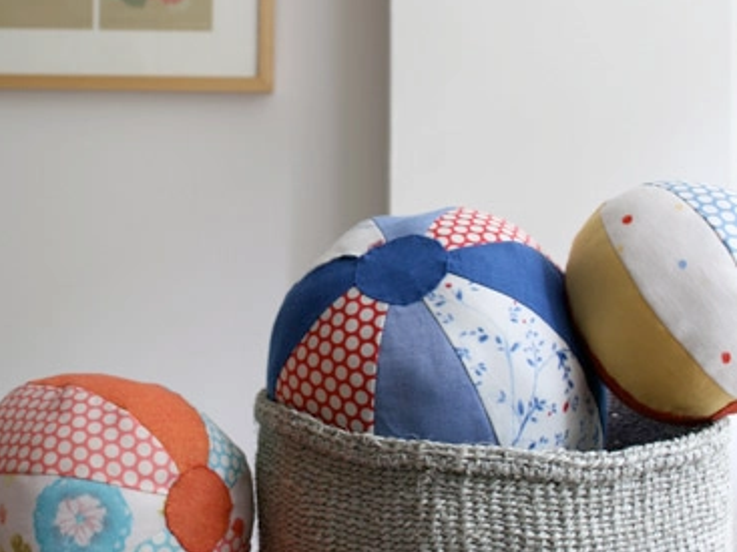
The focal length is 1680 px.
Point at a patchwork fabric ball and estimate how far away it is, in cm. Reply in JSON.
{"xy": [436, 338], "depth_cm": 82.9}
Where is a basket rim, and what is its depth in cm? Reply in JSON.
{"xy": [488, 454], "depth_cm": 81.2}
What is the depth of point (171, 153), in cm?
199.3
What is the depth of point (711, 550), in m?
0.85
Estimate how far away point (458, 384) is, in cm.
82.5
